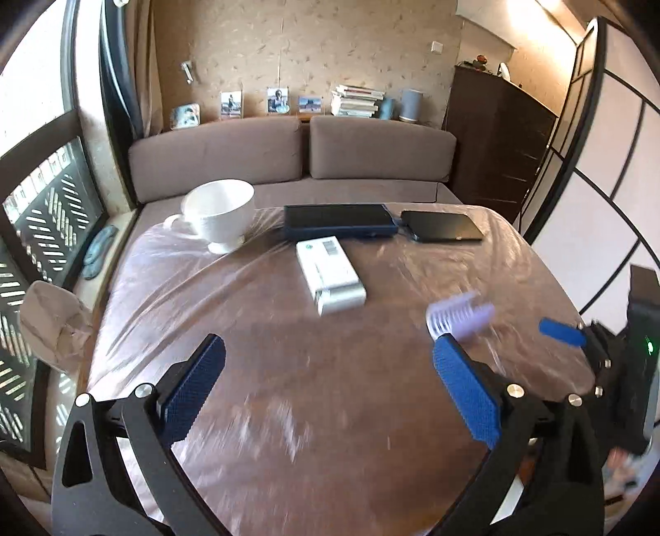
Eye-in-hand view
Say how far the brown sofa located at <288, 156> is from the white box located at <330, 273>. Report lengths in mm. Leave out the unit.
1158

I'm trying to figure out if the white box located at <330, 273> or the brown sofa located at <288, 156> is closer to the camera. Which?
white box

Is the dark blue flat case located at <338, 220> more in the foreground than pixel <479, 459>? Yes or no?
No

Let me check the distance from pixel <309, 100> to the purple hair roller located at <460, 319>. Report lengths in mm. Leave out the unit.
1508

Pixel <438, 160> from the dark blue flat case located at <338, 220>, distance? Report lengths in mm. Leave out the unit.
1473

